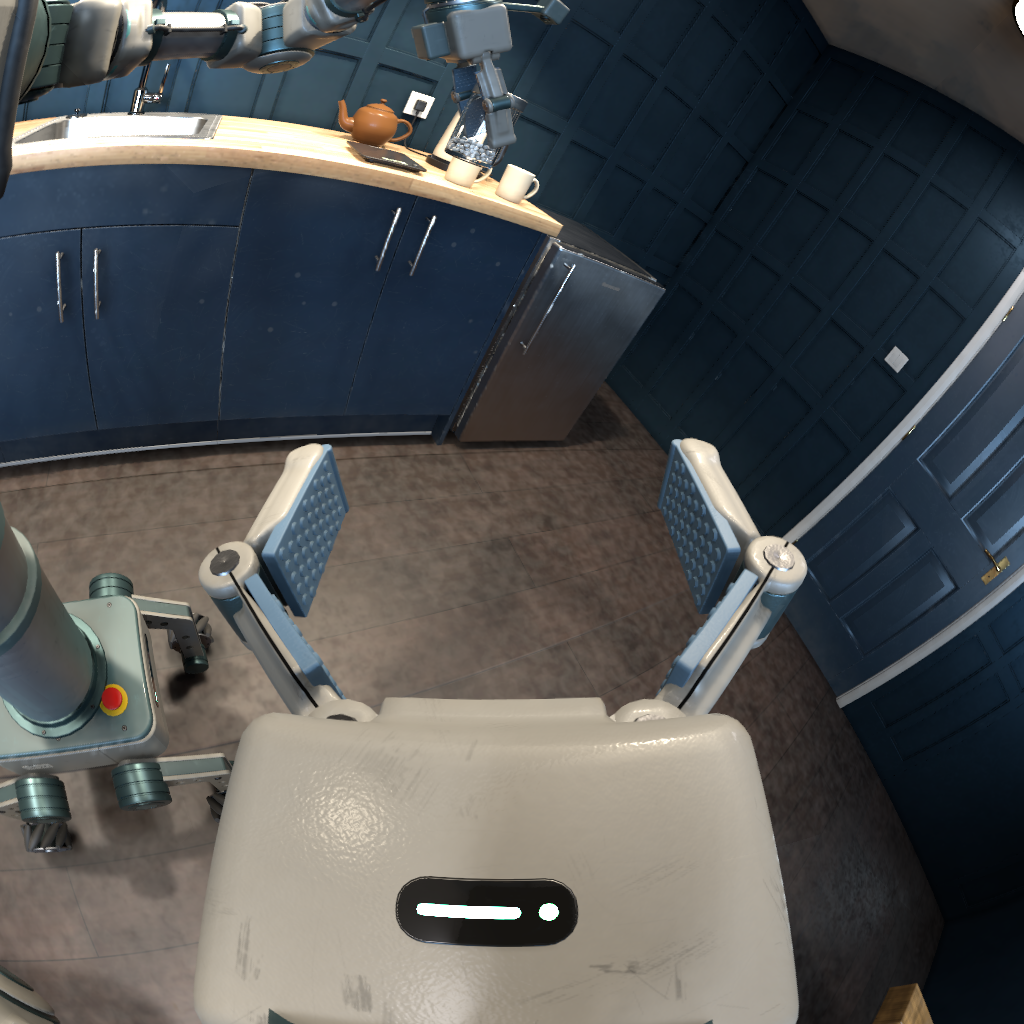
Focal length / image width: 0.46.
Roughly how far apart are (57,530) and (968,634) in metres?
3.242

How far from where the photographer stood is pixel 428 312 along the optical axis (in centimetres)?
123.4

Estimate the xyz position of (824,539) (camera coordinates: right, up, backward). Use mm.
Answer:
(1469, -129, -1881)

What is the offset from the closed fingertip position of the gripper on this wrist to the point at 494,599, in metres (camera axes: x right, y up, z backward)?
(-0.049, -0.272, -1.254)

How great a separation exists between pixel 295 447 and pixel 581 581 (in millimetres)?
1062

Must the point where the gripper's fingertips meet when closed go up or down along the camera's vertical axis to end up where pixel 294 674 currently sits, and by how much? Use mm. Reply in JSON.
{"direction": "down", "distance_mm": 40}

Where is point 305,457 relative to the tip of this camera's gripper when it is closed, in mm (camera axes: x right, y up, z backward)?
(-53, 3, 16)

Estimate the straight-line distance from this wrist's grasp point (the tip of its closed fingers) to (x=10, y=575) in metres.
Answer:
0.492

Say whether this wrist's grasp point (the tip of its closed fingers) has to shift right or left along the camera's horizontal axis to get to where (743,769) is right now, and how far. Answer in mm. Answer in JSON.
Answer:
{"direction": "right", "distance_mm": 32}

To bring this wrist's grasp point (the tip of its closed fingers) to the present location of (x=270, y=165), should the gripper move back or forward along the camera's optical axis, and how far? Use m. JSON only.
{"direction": "forward", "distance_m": 0.540}

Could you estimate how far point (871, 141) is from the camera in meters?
1.260

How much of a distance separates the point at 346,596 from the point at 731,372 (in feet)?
6.856

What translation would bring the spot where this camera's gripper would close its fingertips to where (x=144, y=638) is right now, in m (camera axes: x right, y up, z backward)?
(-0.562, -0.206, -0.418)

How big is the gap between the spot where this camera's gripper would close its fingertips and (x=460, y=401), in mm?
1519

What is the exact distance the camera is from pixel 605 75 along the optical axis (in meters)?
1.229

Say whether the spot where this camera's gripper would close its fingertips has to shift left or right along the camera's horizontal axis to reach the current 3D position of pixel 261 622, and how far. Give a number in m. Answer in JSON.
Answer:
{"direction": "left", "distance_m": 0.046}

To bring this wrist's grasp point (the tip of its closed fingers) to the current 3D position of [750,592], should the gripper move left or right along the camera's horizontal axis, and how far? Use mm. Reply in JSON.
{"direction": "right", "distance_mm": 52}

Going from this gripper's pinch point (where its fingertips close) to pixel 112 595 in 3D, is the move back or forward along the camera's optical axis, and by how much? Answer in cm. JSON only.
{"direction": "forward", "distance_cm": 44.5}

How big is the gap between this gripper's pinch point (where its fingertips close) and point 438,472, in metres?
1.532

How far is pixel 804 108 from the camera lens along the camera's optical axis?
1.452 m
